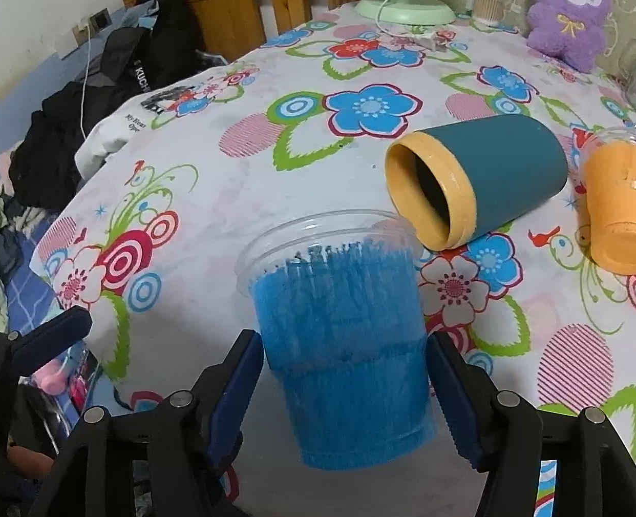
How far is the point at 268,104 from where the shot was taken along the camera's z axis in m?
0.272

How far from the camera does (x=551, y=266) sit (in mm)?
156

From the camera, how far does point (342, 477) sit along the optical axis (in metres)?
0.119

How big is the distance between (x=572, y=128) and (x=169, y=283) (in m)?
0.379

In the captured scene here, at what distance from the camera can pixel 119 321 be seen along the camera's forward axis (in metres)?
0.174

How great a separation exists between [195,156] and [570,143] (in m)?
0.339

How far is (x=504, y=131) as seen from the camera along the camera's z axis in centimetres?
14.4

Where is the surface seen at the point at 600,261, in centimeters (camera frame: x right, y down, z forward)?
(18.3, 0.2, 14.4)

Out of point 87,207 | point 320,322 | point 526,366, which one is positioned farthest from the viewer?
point 87,207

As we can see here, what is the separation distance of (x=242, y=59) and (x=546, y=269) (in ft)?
1.336

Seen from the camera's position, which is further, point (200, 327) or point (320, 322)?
point (200, 327)

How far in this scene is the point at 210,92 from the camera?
30.7 cm

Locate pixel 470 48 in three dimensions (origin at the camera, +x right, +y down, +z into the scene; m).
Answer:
(0.197, -0.281, 0.316)

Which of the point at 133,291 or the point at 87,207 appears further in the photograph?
the point at 87,207

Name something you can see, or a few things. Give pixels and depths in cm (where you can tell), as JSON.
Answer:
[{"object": "orange cup", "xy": [623, 208]}, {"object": "flowered cloth", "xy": [346, 75], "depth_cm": 28.8}]

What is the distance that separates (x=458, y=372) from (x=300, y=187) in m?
0.158

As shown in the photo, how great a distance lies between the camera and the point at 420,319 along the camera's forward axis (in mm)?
104

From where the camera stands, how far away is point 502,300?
0.495 ft
